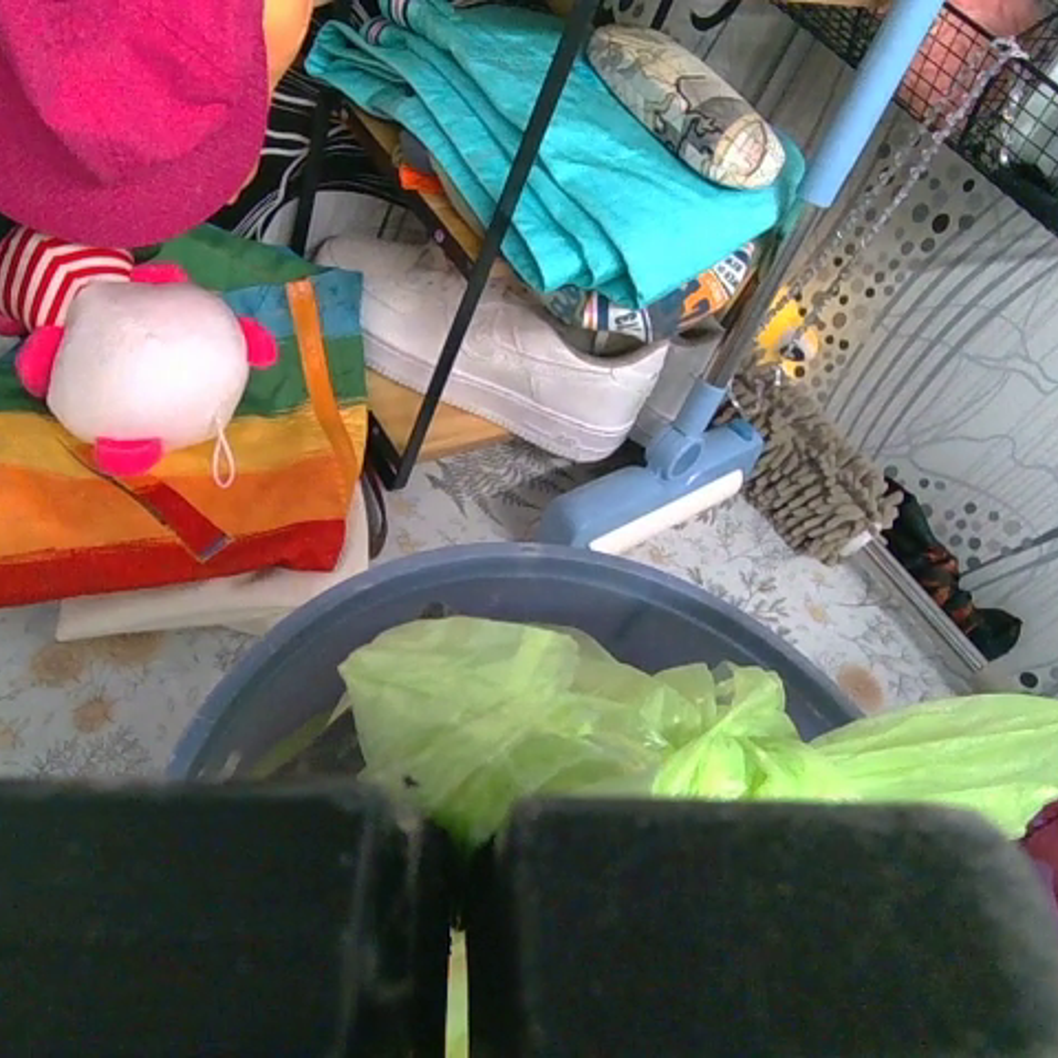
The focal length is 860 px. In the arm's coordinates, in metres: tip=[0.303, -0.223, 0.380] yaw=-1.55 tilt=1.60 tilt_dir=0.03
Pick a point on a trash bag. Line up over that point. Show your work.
Trash bag: pixel (481, 715)
Going straight down, the gripper lands at: (224, 1027)
Gap right in the picture ≈ -0.008 m, after correcting for the viewing angle (in raw pixels, the point is right of the landing spot)
Gap up in the picture ≈ -0.037 m, after correcting for the viewing angle (in raw pixels, the point is above the landing spot)
Picture right, in the arm's axes = (cos(yaw), sin(yaw)) = (cos(-1.55), sin(-1.55)) = (0.021, -1.000)
Picture up, in the arm's axes = (-sin(yaw), cos(yaw)) = (1.000, 0.021)
Move = gap right × picture right + gap up × picture up = -0.008 × (0.021, -1.000) + (-0.037) × (1.000, 0.021) = (-0.037, 0.007) m
New position = tip + move = (0.303, -0.223) + (-0.037, 0.007) = (0.266, -0.216) m
Distance to move = √((-0.037)² + 0.007²) = 0.038 m
Lined up before moving (within 0.02 m)? 0.038 ≥ 0.02, so no
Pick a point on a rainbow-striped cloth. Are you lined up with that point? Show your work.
Rainbow-striped cloth: pixel (40, 530)
Going straight down, the gripper lands at: (224, 1027)
Gap right in the picture ≈ -0.154 m
Gap up in the picture ≈ 0.227 m
Picture right, in the arm's axes = (cos(yaw), sin(yaw)) = (cos(-1.55), sin(-1.55)) = (0.021, -1.000)
Picture up, in the arm's axes = (-sin(yaw), cos(yaw)) = (1.000, 0.021)
Move = gap right × picture right + gap up × picture up = -0.154 × (0.021, -1.000) + 0.227 × (1.000, 0.021) = (0.224, 0.159) m
New position = tip + move = (0.303, -0.223) + (0.224, 0.159) = (0.527, -0.064) m
Distance to move = √(0.224² + 0.159²) = 0.275 m
Lined up (within 0.02 m)? 0.275 ≥ 0.02, so no
